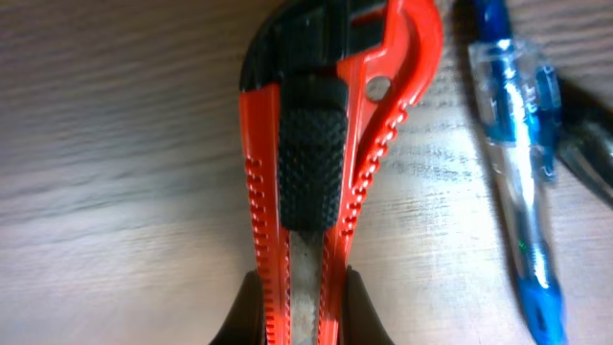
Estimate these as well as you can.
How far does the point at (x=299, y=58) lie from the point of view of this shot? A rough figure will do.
0.07 m
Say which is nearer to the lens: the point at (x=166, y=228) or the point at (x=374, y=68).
the point at (x=374, y=68)
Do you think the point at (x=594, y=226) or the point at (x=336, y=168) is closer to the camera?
the point at (x=336, y=168)
